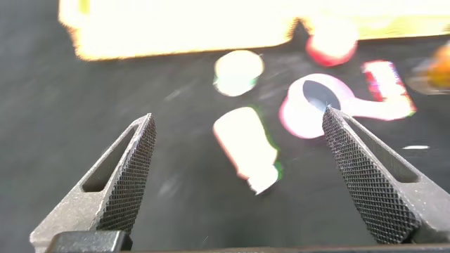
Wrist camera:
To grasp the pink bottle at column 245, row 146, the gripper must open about 6.0 centimetres.
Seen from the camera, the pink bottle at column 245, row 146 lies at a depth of 30.5 centimetres.
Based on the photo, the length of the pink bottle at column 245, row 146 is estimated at 11.4 centimetres.
